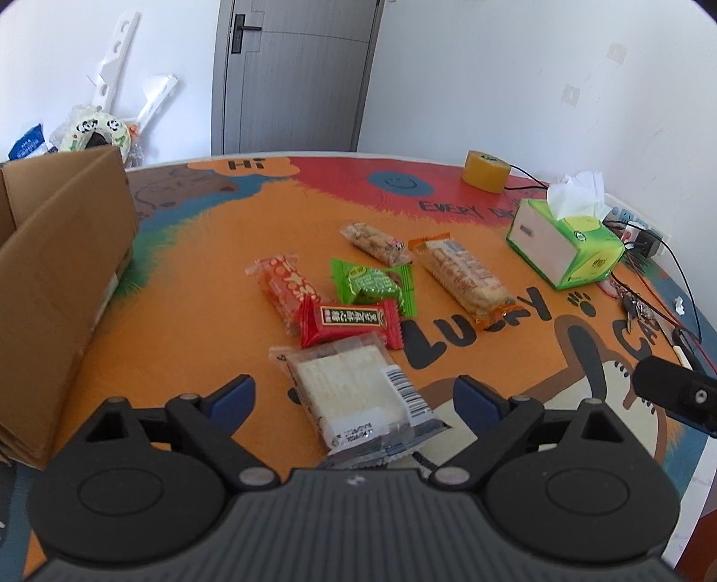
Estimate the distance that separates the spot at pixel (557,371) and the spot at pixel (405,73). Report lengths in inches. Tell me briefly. Just about 61.5 inches.
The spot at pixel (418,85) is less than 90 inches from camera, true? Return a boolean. True
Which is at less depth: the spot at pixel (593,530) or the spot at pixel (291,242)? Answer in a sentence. I'd say the spot at pixel (593,530).
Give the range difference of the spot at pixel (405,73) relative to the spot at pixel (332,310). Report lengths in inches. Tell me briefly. 43.3 inches, approximately.
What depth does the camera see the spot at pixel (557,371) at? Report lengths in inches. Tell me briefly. 8.7 inches or so.
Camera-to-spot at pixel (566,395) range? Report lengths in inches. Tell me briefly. 8.0 inches or so.
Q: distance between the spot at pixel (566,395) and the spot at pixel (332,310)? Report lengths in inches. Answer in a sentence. The distance is about 7.1 inches.
